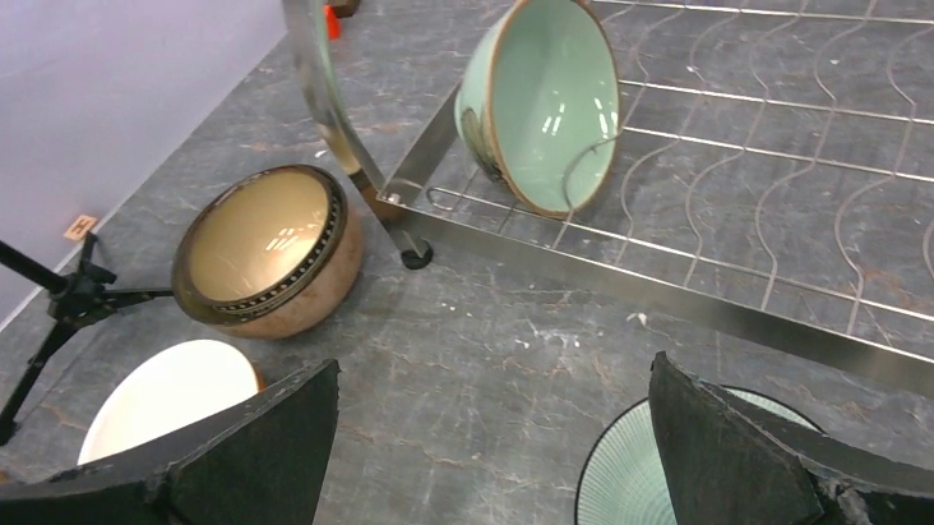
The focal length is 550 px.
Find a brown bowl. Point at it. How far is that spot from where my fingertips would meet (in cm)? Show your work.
Where the fingertips would meet: pixel (492, 370), depth ≈ 15.0 cm
Brown bowl: pixel (269, 248), depth ≈ 38.8 cm
Ahead = object depth − fingertip depth = 38.8 − 15.0 = 23.8 cm
Right of the fingertips ≈ -16.0 cm
Down from the fingertips ≈ -5.9 cm
Total distance = √(ahead² + right² + down²) = √(23.8² + (-16.0)² + (-5.9)²) = 29.3 cm
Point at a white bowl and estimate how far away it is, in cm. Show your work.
Location: (195, 380)
Edges: (92, 423), (245, 357)
Span in the image = √((245 − 92)² + (423 − 357)²) = 167 px
Actual span ≈ 10.3 cm
Distance from the camera = focal length × actual span ÷ span in the image = 550 × 10.3 ÷ 167 = 33.9 cm
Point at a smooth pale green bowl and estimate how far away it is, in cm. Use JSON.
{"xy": [536, 98], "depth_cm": 33.3}
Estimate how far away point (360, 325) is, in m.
0.386
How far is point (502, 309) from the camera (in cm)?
36.2
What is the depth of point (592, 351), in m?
0.329
